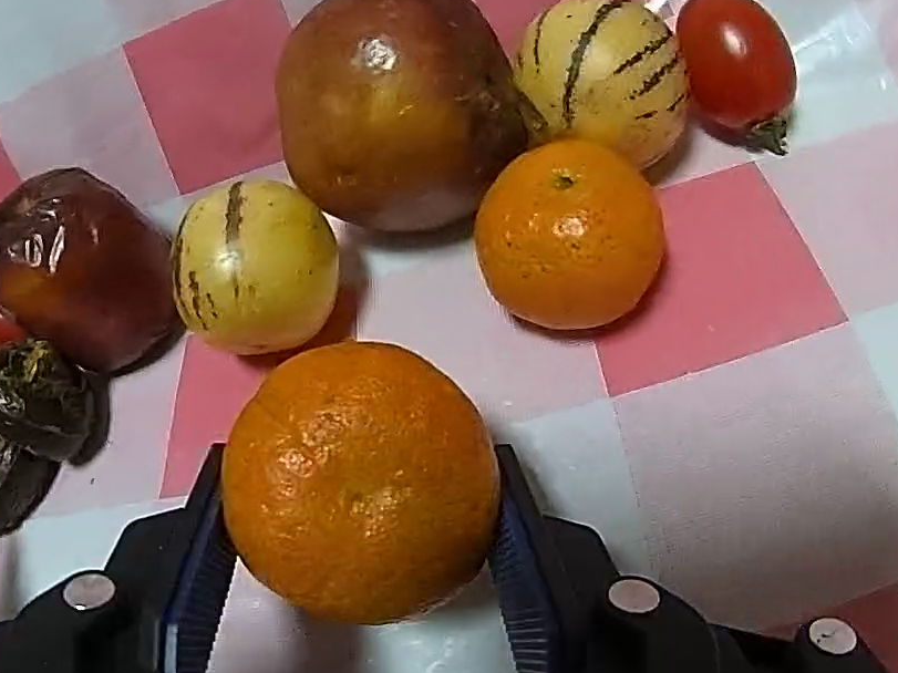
In the image, which direction should the tomato near x=734, y=49 be nudged to increase its distance from the small yellow fruit near x=255, y=254, right or left?
A. left B. right
B.
Taking horizontal pixel position as a number rising toward the right, does the tomato near x=734, y=49 score lower than the small yellow fruit near x=255, y=254?
A. yes B. no
B.
